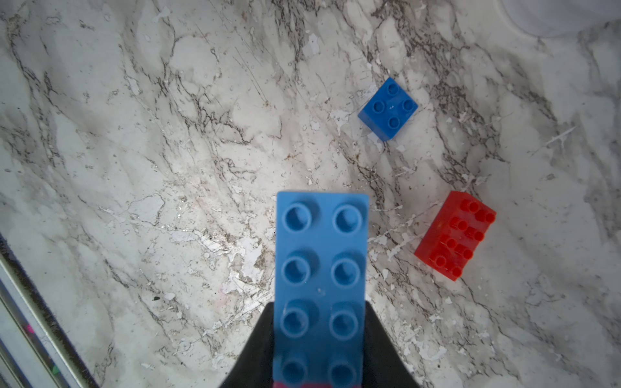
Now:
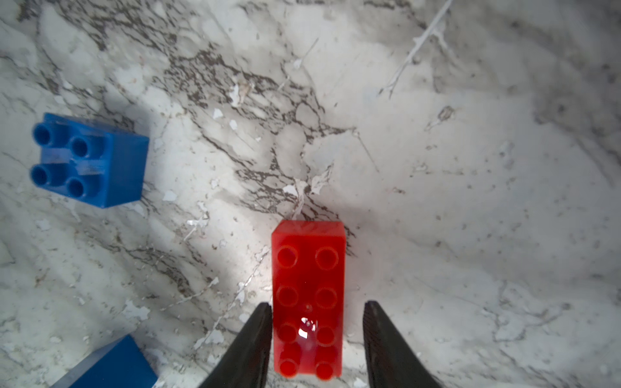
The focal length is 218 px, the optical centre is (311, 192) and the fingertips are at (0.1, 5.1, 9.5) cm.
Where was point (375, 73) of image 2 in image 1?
[529, 142]
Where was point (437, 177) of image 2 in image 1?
[534, 205]
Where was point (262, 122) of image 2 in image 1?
[469, 136]
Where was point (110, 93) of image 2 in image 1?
[399, 79]
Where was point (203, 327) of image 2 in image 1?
[378, 230]
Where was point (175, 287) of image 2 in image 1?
[374, 200]
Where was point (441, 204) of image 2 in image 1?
[530, 219]
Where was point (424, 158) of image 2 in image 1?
[533, 193]
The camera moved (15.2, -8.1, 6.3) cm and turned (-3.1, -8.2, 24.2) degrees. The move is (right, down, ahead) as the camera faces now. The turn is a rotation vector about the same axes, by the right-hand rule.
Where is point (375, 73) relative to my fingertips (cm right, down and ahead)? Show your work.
Same point in image 1: (529, 142)
Lens distortion: small
With the camera's turn undone = (529, 142) rotated by (3.1, 8.2, -24.2) degrees = (555, 10)
Shift in x = 555 - 375 = 180 px
Pixels from centre = 555 - 311 = 244 px
Depth = (focal length * move right - pixels from centre * move ahead) / shift = (218 * 15.2 - 244 * 6.3) / 180 = (3313.6 - 1537.2) / 180 = 1776.4 / 180 = 9.9 cm
Right of the camera ≈ 2.9 cm
Down from the camera ≈ -5.0 cm
From the fingertips = (right, down, depth) - fingertips = (2.9, -5.0, 9.9) - (0.1, 5.1, 9.5) = (2.8, -10.1, 0.4) cm
Between the fingers? no
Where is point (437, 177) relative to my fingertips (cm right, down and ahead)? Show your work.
Same point in image 1: (534, 205)
Lens distortion: small
With the camera's turn undone = (534, 205) rotated by (3.1, 8.2, -24.2) degrees = (591, 77)
Shift in x = 591 - 437 = 154 px
Pixels from centre = 591 - 311 = 280 px
Depth = (focal length * move right - pixels from centre * move ahead) / shift = (218 * 15.2 - 280 * 6.3) / 154 = (3313.6 - 1764) / 154 = 1549.6 / 154 = 10.1 cm
Right of the camera = (x - centre x) * depth / focal length = (437 - 311) * 10.1 / 218 = 5.8 cm
Down from the camera = (y - centre y) * depth / focal length = (177 - 192) * 10.1 / 218 = -0.7 cm
From the fingertips = (right, down, depth) - fingertips = (5.8, -0.7, 10.1) - (0.1, 5.1, 9.5) = (5.7, -5.8, 0.6) cm
Between the fingers? no
